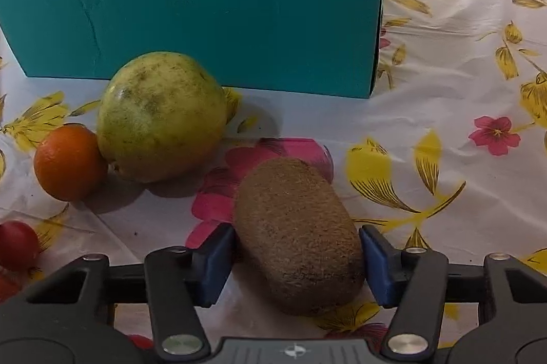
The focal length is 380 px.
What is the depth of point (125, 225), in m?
0.174
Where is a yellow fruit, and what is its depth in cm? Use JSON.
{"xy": [162, 112], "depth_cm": 15.8}
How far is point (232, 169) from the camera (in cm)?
19.5
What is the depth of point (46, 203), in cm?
18.3
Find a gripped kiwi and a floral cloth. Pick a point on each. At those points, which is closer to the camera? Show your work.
Gripped kiwi: pixel (299, 239), depth ≈ 12.0 cm
Floral cloth: pixel (527, 121), depth ≈ 20.9 cm
Compare the depths: 12.0 < 20.9
Answer: gripped kiwi
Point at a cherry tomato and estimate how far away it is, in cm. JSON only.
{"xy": [17, 248], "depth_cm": 14.8}
